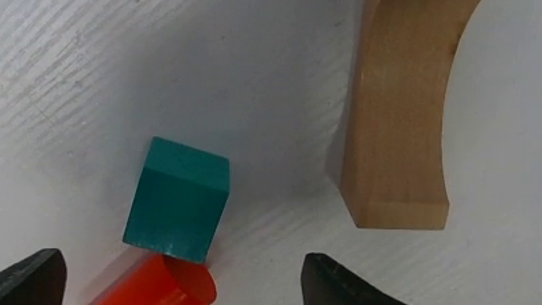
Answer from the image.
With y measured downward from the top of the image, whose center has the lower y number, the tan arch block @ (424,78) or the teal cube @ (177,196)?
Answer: The tan arch block
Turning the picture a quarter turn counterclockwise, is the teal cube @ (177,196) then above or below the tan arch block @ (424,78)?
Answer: Below
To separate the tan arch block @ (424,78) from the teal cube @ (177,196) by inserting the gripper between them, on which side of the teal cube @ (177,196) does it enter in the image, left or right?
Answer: Right
